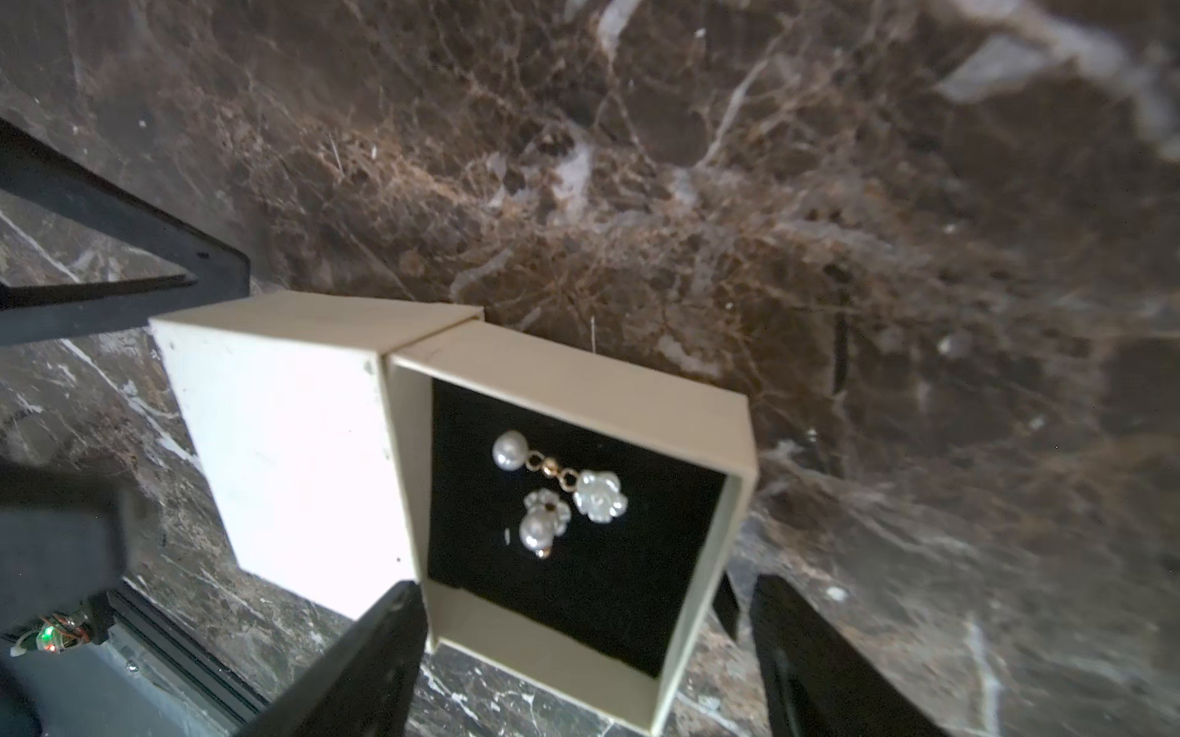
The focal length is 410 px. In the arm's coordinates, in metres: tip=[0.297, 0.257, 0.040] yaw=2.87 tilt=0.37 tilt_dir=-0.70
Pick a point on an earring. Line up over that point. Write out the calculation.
Earring: pixel (596, 487)
Going straight down, the gripper lands at: (624, 521)
Gap right in the picture: about 0.000 m
Gap up in the picture: about 0.026 m
Picture right, in the arm's axes = (cos(yaw), sin(yaw)) = (cos(2.87), sin(2.87)) = (-0.963, 0.268)
Picture up, in the arm's axes = (-sin(yaw), cos(yaw)) = (-0.268, -0.963)
Move = gap right * picture right + gap up * picture up = 0.000 * (-0.963, 0.268) + 0.026 * (-0.268, -0.963) = (-0.007, -0.025) m
New position = tip + move = (0.297, 0.257) + (-0.007, -0.025) = (0.290, 0.232) m
Distance to move = sqrt((-0.007)^2 + (-0.025)^2) = 0.026 m
Lined up to begin with (within 0.02 m)? 0.026 >= 0.02, so no
